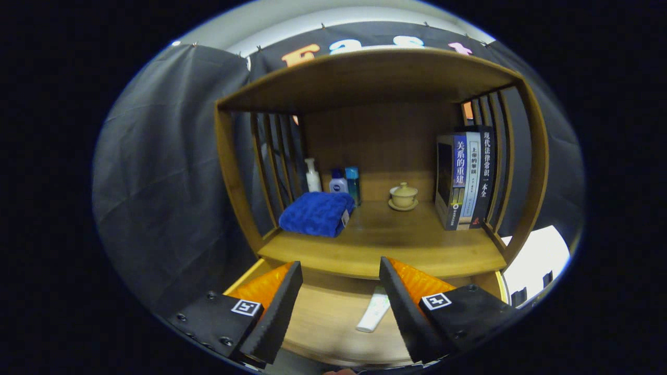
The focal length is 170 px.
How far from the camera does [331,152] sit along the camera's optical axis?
575mm

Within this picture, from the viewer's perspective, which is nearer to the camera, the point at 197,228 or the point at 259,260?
the point at 259,260

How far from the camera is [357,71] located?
21.3cm

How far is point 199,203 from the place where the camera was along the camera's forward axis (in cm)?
57.6

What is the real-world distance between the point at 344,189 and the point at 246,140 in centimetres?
62.9

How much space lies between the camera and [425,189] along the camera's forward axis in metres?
0.517

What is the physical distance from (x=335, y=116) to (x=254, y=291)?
0.575m

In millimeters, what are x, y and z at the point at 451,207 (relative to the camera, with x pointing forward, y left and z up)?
(321, -252, -32)

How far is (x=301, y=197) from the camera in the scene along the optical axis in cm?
50.7

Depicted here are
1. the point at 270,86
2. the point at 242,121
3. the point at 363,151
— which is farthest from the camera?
the point at 242,121

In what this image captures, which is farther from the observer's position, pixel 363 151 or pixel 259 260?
pixel 363 151

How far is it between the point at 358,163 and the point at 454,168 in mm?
325

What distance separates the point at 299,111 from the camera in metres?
0.475

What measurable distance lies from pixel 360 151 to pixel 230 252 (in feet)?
2.732

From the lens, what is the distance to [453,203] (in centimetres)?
31.7

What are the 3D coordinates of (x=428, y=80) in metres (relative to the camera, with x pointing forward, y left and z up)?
(0.231, -0.182, 0.263)

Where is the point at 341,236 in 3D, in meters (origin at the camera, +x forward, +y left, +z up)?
(0.391, -0.006, -0.113)

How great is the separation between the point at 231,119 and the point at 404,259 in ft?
1.568

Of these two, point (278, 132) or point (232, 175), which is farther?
point (278, 132)

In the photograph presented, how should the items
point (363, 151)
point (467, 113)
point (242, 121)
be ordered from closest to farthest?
point (467, 113) < point (363, 151) < point (242, 121)

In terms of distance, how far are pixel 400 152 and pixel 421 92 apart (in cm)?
23.6

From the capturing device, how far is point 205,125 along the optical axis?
22.43 inches

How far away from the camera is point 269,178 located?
1.416ft
